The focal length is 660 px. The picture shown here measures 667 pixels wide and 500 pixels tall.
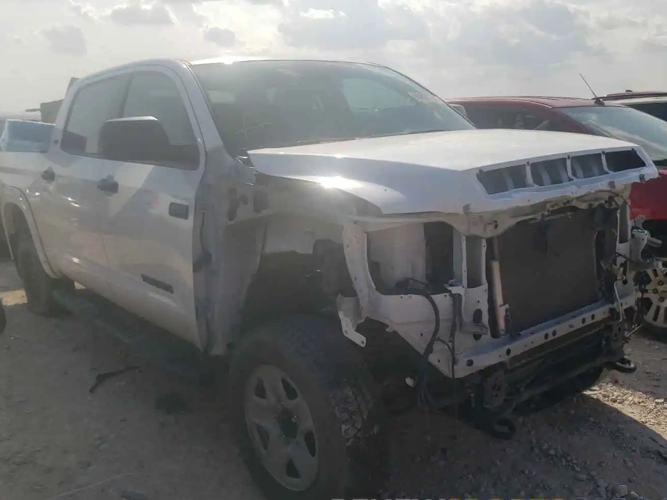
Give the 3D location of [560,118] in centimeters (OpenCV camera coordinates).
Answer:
(188, -109, 542)

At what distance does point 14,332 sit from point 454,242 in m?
4.33

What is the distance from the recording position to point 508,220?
8.36 feet

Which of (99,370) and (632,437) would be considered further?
(99,370)

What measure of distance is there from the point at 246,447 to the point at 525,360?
1325mm

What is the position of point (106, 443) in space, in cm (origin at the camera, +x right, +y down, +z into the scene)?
(-124, 106, 366)

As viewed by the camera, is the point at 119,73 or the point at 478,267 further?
the point at 119,73

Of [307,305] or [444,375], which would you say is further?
[307,305]

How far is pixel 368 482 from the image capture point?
2.60 meters

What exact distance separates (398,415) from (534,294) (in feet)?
2.53

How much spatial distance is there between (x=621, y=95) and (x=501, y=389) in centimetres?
655

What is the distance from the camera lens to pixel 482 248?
8.19ft

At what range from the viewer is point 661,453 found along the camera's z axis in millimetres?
3329

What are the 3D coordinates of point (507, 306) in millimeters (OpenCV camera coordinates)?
(692, 225, 2622)

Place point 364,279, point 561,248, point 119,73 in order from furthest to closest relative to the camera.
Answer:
point 119,73 → point 561,248 → point 364,279

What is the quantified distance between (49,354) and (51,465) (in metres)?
1.73

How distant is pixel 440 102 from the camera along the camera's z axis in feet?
13.7

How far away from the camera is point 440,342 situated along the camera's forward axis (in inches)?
96.7

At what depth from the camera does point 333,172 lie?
8.81 feet

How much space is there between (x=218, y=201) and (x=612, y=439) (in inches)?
93.3

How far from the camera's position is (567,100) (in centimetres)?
606

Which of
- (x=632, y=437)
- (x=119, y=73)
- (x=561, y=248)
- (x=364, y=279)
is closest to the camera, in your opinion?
(x=364, y=279)

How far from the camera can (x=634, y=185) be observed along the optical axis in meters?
4.13
